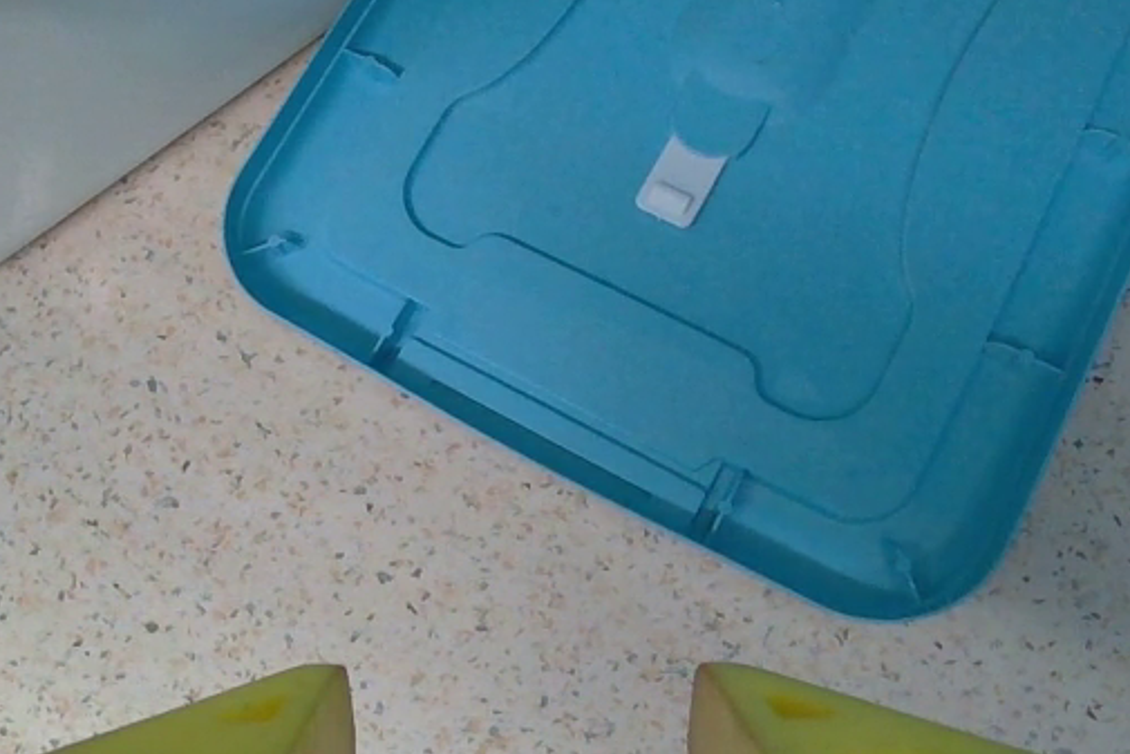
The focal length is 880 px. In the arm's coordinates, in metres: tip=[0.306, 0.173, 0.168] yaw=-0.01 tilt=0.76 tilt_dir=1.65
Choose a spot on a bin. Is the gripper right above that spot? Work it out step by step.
Bin: at (36, 39)
Going straight down, the gripper lands at: (566, 674)
Gap right in the image ≈ -0.119 m
Gap up in the image ≈ 0.147 m
Image right, in the arm's axes = (cos(yaw), sin(yaw)) = (cos(-0.01), sin(-0.01)) = (1.000, -0.010)
Image up, in the arm's axes = (-sin(yaw), cos(yaw)) = (0.010, 1.000)
Move = gap right * image right + gap up * image up = -0.119 * (1.000, -0.010) + 0.147 * (0.010, 1.000) = (-0.118, 0.148) m
Target = tip + move = (0.306, 0.173) + (-0.118, 0.148) = (0.188, 0.321) m
Length of the move = sqrt((-0.118)^2 + 0.148^2) = 0.189 m
Lined up (within 0.02 m)? 0.189 >= 0.02, so no
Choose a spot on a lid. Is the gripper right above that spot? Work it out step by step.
Lid: at (750, 173)
Going straight down, the gripper lands at: (566, 674)
Gap right in the image ≈ 0.061 m
Gap up in the image ≈ 0.146 m
Image right, in the arm's axes = (cos(yaw), sin(yaw)) = (cos(-0.01), sin(-0.01)) = (1.000, -0.010)
Image up, in the arm's axes = (-sin(yaw), cos(yaw)) = (0.010, 1.000)
Move = gap right * image right + gap up * image up = 0.061 * (1.000, -0.010) + 0.146 * (0.010, 1.000) = (0.062, 0.145) m
Target = tip + move = (0.306, 0.173) + (0.062, 0.145) = (0.368, 0.318) m
Length of the move = sqrt(0.062^2 + 0.145^2) = 0.158 m
Lined up (within 0.02 m)? 0.158 >= 0.02, so no
